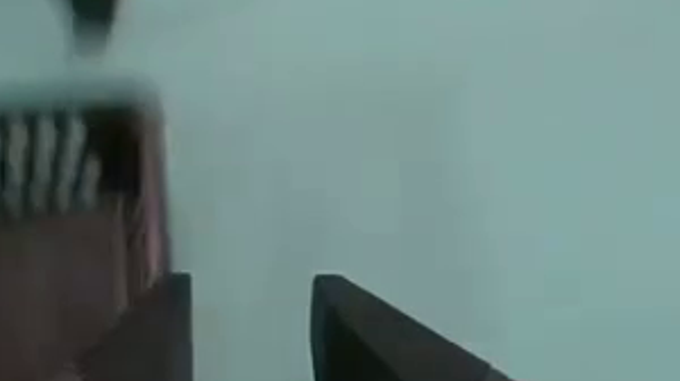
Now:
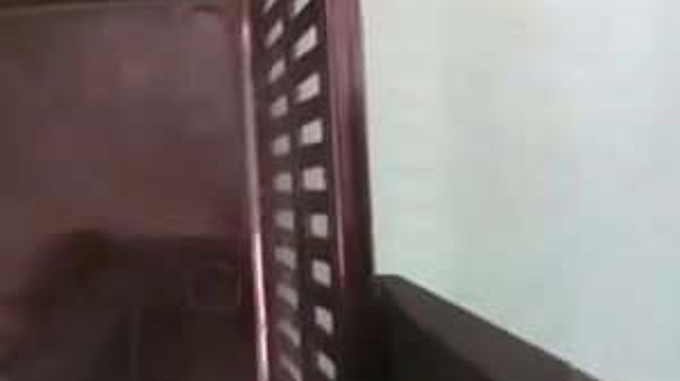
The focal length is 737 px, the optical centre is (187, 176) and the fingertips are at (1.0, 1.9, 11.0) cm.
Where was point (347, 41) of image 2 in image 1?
[161, 251]
